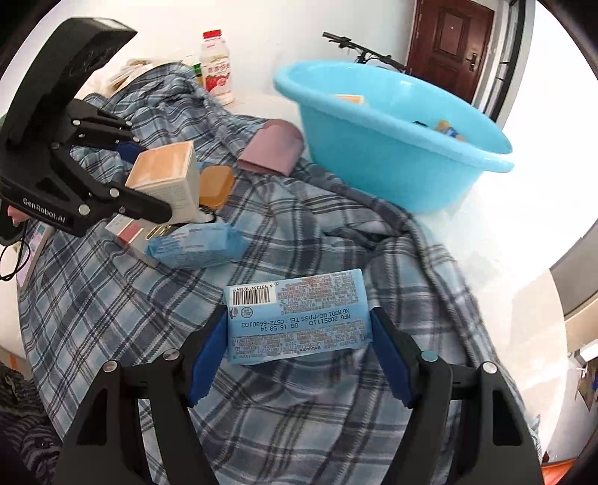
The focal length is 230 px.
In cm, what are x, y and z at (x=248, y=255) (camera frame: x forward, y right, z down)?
(20.7, -4.5, 0.6)

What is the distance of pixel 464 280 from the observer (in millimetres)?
163

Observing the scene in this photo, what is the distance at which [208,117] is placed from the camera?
31.2 cm

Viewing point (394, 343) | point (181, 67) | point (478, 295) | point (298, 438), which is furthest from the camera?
point (181, 67)

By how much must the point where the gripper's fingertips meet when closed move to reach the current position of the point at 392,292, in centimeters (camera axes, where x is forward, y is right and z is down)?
(3.1, 7.0, -0.4)

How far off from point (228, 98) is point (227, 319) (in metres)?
0.510

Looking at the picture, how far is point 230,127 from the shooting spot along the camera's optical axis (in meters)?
0.300

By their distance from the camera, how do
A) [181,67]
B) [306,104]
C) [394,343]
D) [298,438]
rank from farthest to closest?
[181,67]
[306,104]
[298,438]
[394,343]

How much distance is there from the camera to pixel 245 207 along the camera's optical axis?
0.787 feet

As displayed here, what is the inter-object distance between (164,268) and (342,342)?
0.576 ft

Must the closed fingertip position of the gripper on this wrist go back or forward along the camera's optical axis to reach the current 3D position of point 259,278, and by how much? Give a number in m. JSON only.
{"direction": "forward", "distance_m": 0.066}

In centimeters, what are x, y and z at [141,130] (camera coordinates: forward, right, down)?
(27.9, -26.0, -19.8)

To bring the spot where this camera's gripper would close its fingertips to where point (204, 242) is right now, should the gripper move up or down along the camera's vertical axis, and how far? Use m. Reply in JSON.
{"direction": "up", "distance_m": 0.042}

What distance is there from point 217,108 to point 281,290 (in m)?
0.367

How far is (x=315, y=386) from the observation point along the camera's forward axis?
0.123 meters

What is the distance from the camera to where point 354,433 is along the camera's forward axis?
0.116 m

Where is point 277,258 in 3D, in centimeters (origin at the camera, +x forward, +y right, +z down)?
(20.6, -1.8, 0.8)

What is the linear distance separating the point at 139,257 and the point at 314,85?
31.5cm

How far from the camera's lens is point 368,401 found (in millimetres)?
131

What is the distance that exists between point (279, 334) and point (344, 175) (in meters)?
0.174

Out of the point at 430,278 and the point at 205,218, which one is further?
the point at 205,218

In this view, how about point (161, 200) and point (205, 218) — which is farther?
point (205, 218)

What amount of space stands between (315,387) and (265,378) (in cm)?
3.6

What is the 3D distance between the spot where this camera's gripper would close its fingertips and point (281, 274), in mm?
71

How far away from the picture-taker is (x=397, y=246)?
16.6cm

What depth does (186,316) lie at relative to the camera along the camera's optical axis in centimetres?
16.0
